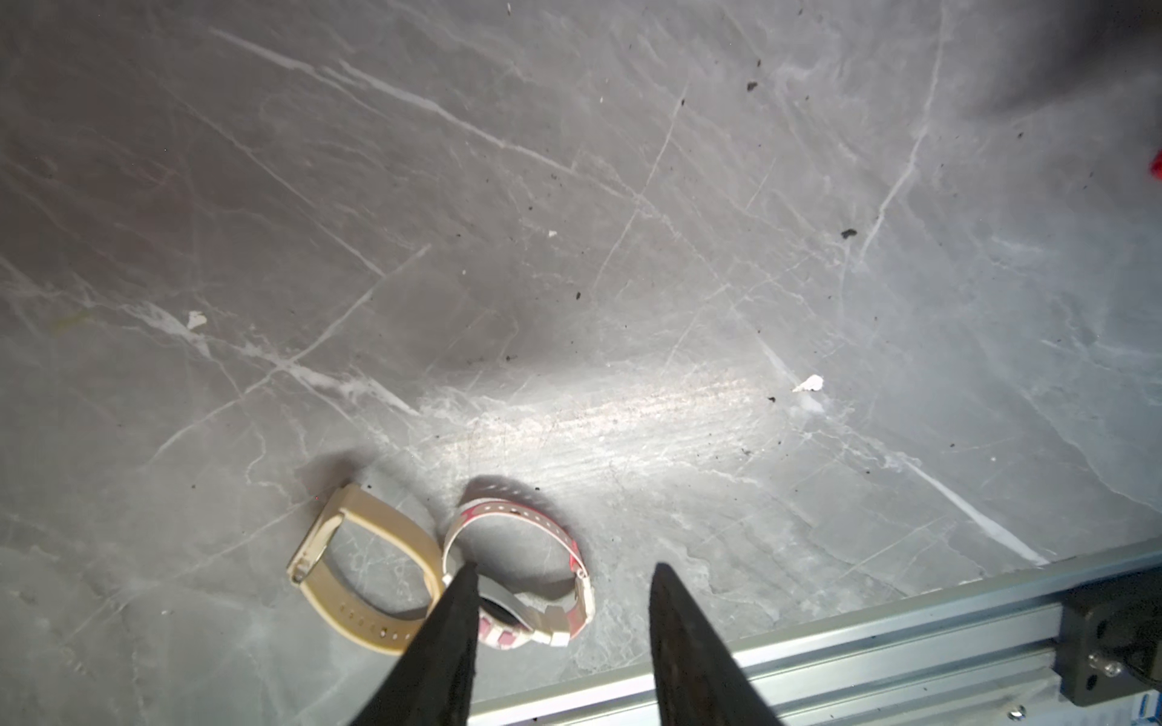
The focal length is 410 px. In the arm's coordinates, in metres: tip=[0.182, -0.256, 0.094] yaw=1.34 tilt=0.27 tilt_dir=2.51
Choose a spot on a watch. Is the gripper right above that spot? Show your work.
Watch: at (385, 633)
Spot straight below the gripper: (548, 439)
Gap right in the image ≈ -0.074 m
Gap up in the image ≈ -0.081 m
Image right, in the arm's axes = (cos(yaw), sin(yaw)) = (cos(1.34), sin(1.34)) = (0.229, 0.973)
Image up, in the arm's axes = (-sin(yaw), cos(yaw)) = (-0.973, 0.229)
Move = gap right × image right + gap up × image up = -0.074 × (0.229, 0.973) + (-0.081) × (-0.973, 0.229) = (0.062, -0.091) m
Goal = tip + move = (0.182, -0.256) + (0.062, -0.091) = (0.244, -0.347) m
Distance to move = √(0.062² + (-0.091)²) = 0.110 m
Lined up (within 0.02 m)? 0.110 ≥ 0.02, so no
